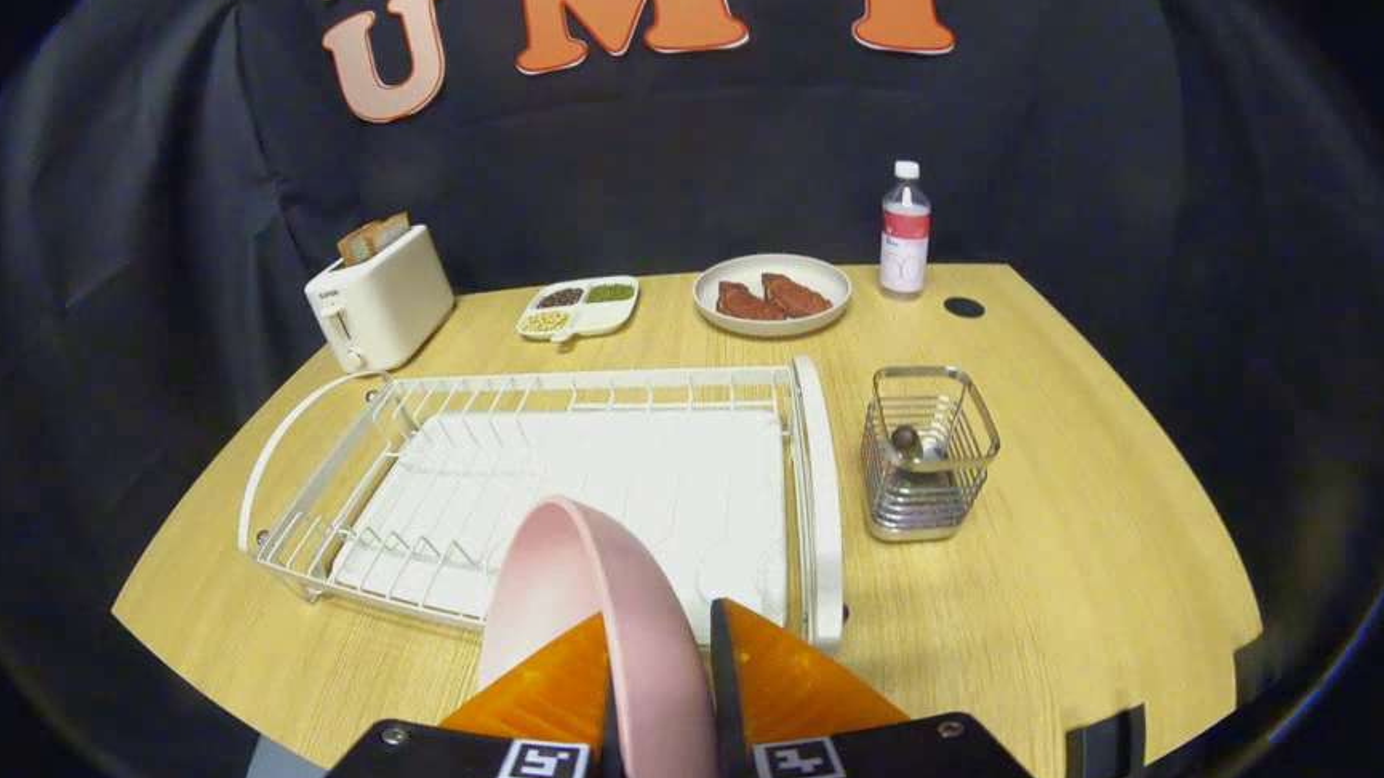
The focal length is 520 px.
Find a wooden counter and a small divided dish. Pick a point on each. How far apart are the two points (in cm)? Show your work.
Wooden counter: pixel (1071, 596), depth ≈ 24.1 cm
Small divided dish: pixel (581, 311), depth ≈ 66.1 cm
Offset across the image ≈ 46.4 cm
Depth offset = 66.1 − 24.1 = 42.0 cm
Straight-line distance = √(offset across the image² + depth offset²) = √(46.4² + 42.0²) = 62.6 cm
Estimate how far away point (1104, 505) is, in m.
0.287
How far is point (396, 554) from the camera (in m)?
0.360
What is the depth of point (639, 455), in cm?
42.0
